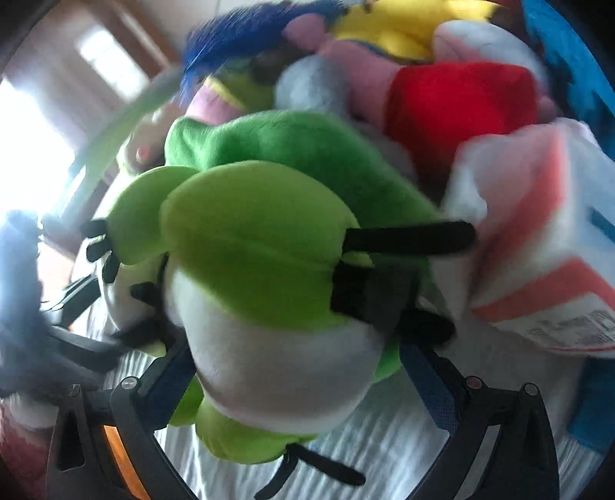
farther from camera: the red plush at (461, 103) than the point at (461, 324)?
No.
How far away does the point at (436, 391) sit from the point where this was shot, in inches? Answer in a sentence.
The point at (436, 391) has a depth from the camera of 2.7in.
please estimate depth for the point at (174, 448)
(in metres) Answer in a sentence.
The depth of the point at (174, 448) is 0.146m.
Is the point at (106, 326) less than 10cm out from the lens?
No.
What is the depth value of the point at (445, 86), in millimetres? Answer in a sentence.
Along the camera's viewing axis, the point at (445, 86) is 85mm out.
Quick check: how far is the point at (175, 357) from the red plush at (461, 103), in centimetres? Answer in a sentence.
The distance from the point at (175, 357) to the red plush at (461, 103) is 17.9cm.
